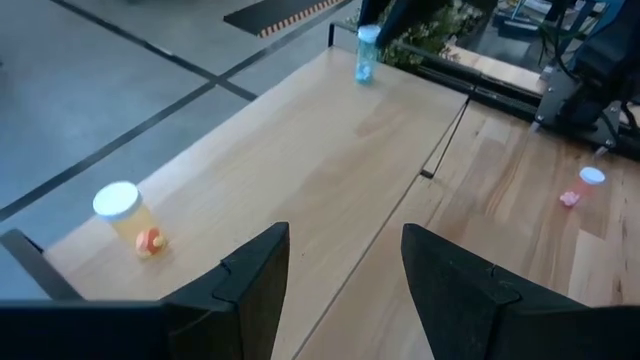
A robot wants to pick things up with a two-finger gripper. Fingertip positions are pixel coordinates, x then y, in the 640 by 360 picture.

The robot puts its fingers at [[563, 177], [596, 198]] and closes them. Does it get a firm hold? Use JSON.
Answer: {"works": true}

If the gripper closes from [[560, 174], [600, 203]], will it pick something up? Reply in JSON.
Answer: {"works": true}

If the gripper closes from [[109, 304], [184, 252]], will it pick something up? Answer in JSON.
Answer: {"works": false, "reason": "misses"}

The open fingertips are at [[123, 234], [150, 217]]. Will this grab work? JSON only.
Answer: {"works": false, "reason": "too_narrow"}

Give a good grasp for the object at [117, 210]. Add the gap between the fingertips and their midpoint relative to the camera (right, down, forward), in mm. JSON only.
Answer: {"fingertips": [[98, 244], [166, 202]], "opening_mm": 49, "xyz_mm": [-131, 28, 225]}

